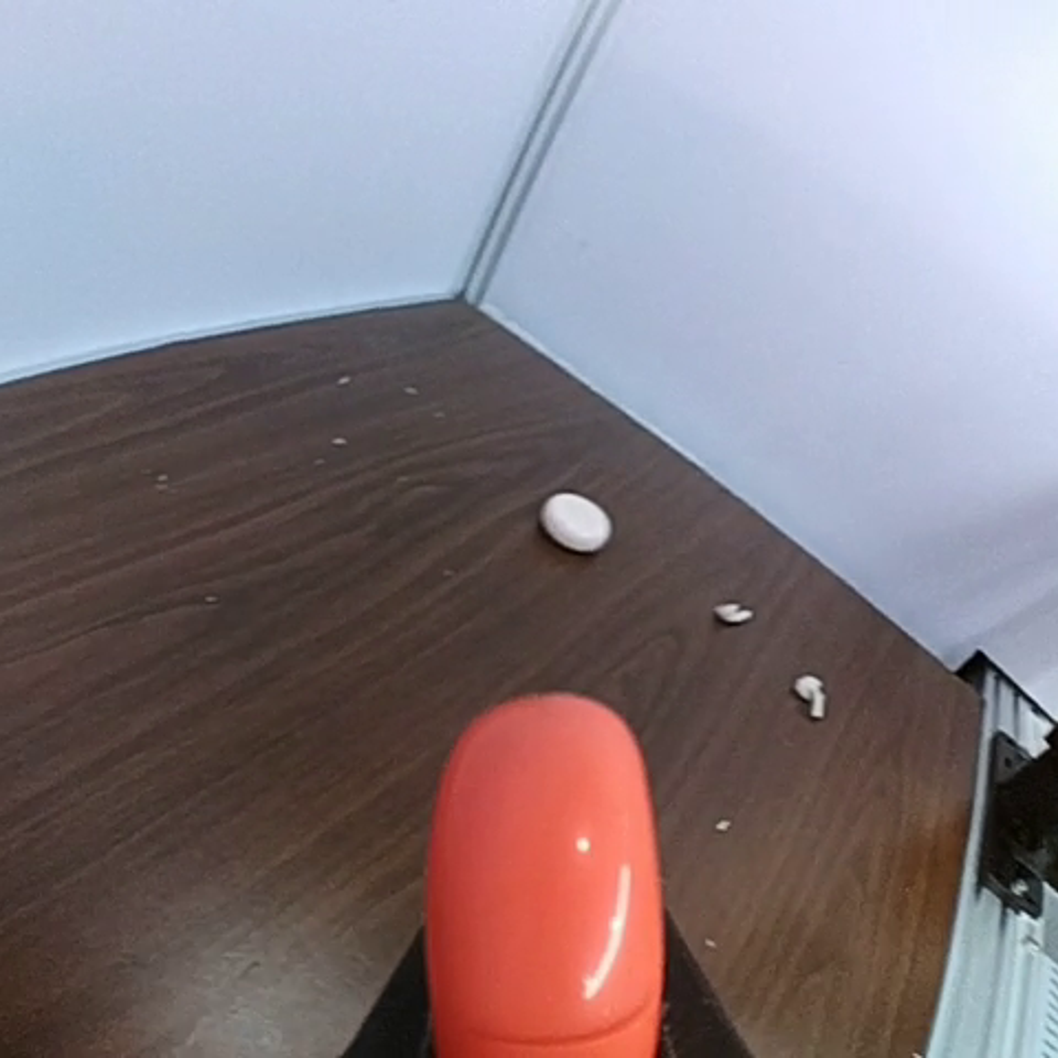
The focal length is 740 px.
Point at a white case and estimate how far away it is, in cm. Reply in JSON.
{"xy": [578, 523], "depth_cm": 52.6}
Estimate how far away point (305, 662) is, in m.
0.36
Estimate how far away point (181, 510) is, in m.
0.40
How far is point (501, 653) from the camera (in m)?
0.42
